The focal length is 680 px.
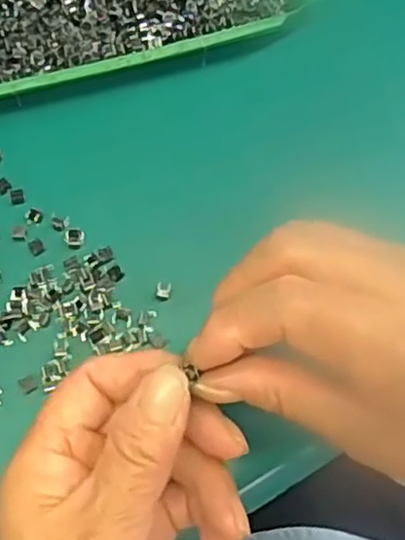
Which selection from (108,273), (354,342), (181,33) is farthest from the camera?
(181,33)

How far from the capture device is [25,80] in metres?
0.318

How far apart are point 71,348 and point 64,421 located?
2.62 inches

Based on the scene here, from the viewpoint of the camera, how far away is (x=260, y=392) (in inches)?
8.91

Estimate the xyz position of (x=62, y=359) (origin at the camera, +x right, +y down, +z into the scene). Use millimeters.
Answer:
(-60, 39, 292)

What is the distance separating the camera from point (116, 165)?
0.327 m

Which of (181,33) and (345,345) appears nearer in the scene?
(345,345)

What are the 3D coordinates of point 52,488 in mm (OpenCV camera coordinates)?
(-48, 70, 221)

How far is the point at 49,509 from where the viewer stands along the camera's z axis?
213mm

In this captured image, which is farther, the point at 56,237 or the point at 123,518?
the point at 56,237

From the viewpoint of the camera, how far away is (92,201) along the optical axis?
1.052 feet

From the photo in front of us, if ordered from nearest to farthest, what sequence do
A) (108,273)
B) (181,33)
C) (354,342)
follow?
(354,342), (108,273), (181,33)

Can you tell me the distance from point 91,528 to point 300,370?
81mm

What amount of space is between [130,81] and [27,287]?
11.4 centimetres

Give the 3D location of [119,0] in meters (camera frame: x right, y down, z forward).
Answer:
(-0.042, -0.136, 0.333)

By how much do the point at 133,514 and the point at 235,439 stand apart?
4.6cm

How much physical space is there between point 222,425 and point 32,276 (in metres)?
0.115

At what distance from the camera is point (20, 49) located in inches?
12.93

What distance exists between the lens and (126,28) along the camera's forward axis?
13.11 inches

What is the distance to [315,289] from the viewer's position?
20.7 cm

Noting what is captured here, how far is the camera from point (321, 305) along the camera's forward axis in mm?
203

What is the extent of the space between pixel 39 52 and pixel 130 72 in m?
0.047
